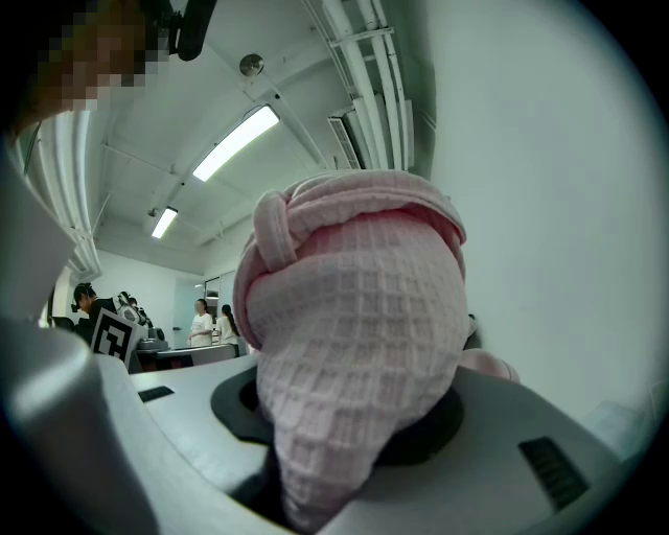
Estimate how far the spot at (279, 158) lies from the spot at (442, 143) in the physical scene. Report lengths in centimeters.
210.7
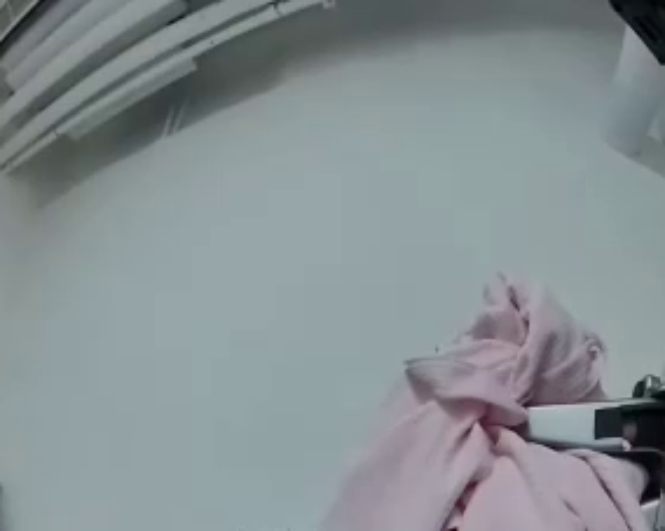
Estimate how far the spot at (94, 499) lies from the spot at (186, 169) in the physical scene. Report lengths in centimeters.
129.9
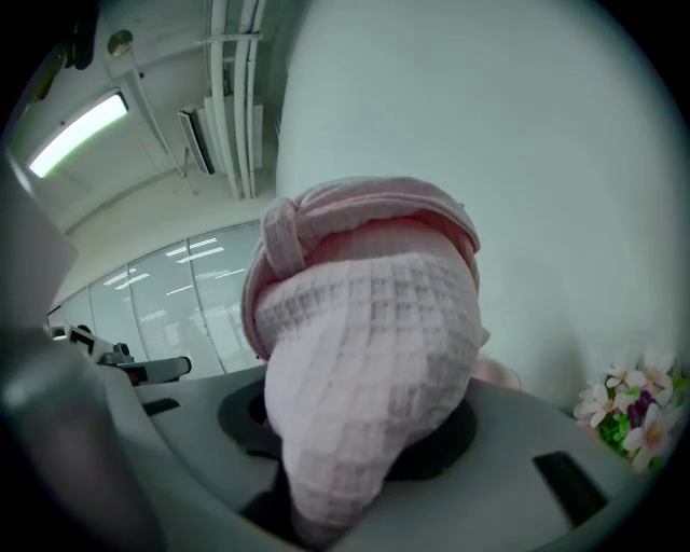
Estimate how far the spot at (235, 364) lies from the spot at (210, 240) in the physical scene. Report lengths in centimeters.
165.6
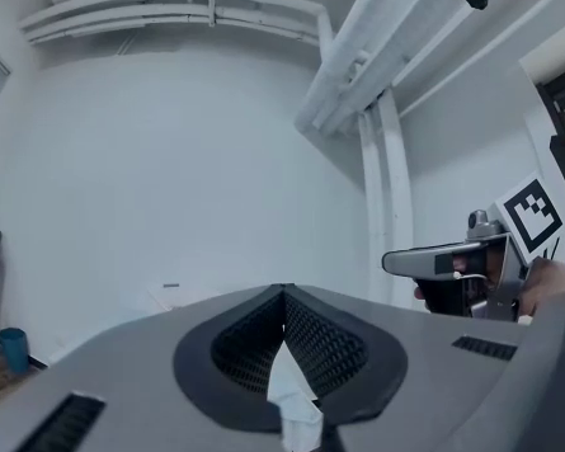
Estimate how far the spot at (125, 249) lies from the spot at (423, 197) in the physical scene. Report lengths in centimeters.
165.5
